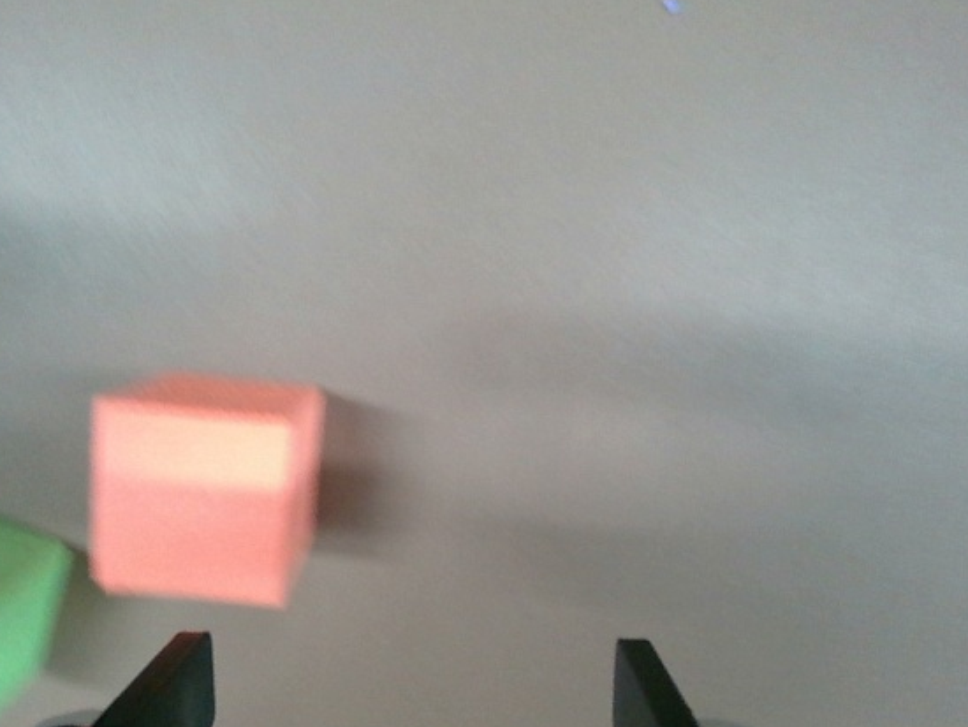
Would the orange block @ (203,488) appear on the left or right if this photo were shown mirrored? Right.
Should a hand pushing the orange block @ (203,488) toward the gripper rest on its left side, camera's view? Yes.
